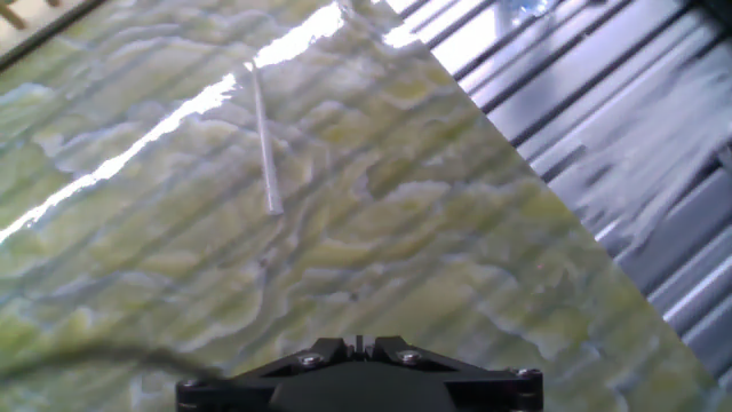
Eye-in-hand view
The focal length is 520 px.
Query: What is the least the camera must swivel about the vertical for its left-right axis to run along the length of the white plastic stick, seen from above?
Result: Around 78 degrees
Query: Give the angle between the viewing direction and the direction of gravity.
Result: Around 14 degrees
